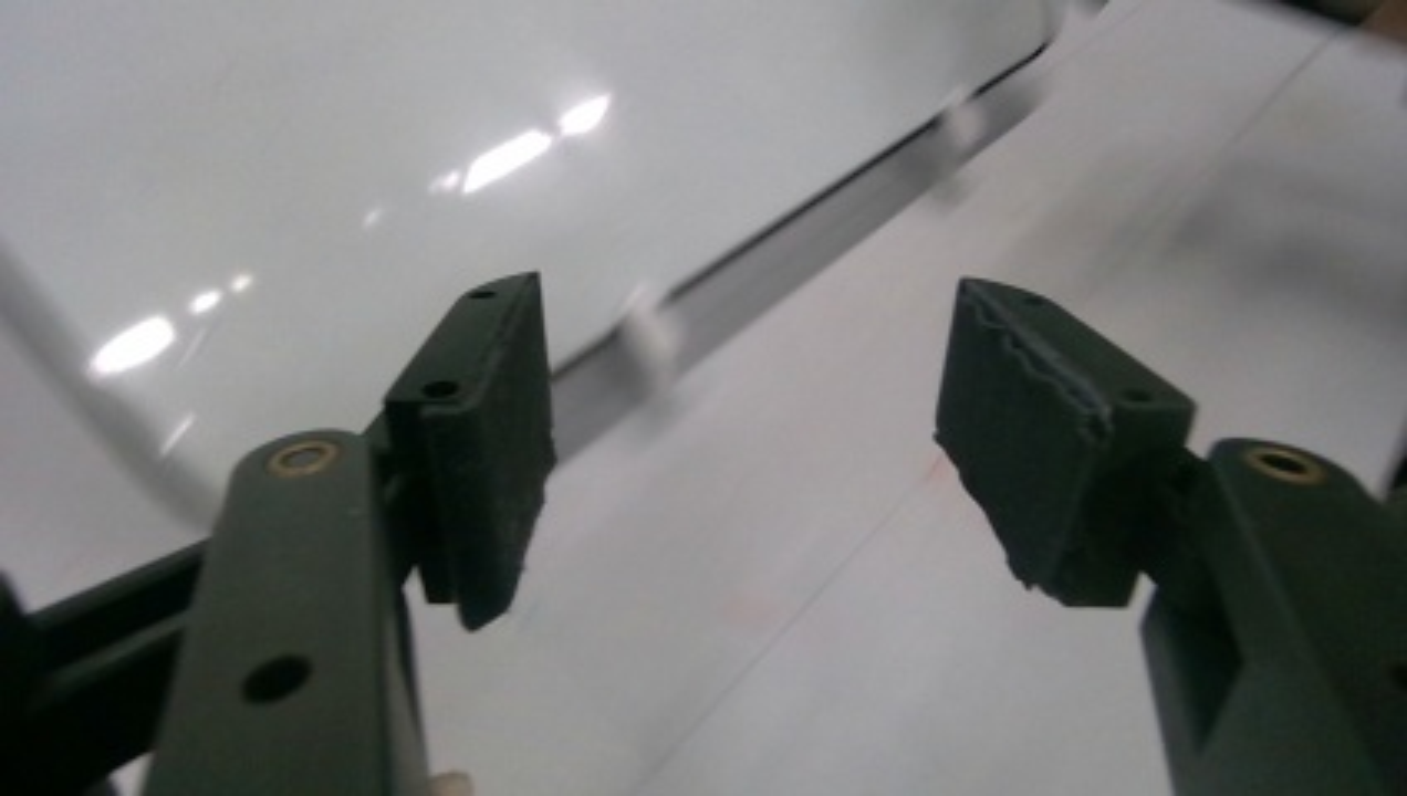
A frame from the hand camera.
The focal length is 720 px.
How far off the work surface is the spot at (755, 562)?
Around 0 mm.
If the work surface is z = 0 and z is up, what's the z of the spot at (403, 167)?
Around 72 mm.
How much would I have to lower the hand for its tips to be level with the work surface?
Around 105 mm.
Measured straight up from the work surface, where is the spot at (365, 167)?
Around 74 mm.
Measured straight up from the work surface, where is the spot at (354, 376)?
Around 47 mm.
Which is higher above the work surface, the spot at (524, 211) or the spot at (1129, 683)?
The spot at (524, 211).
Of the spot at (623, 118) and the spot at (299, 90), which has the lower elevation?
The spot at (623, 118).
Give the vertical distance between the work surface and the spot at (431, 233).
Around 61 mm.
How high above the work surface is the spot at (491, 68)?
Around 81 mm.
